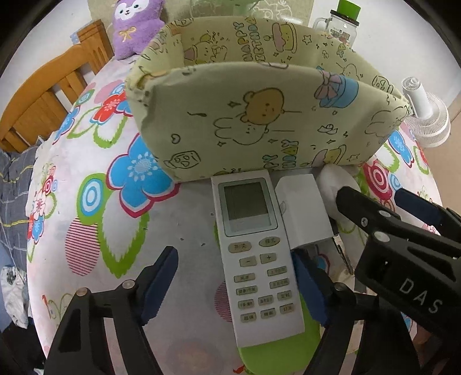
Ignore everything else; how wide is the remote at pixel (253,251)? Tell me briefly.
The remote at pixel (253,251) measures 1.7 in across.

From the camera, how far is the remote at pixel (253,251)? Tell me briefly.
From the viewpoint of this photo, the remote at pixel (253,251) is 4.2 in away.

